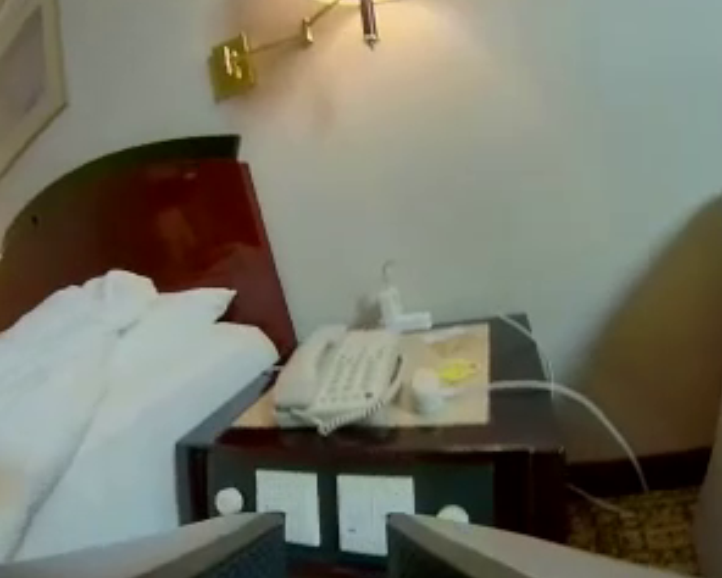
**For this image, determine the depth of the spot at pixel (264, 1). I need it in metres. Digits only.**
0.730

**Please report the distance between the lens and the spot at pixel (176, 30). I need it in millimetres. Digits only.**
809

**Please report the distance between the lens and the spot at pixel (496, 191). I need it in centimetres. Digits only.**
69.0

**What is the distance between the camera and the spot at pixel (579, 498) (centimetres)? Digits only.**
75.5

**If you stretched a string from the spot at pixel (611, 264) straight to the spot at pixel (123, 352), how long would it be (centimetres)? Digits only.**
93.1

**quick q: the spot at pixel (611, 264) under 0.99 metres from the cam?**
yes

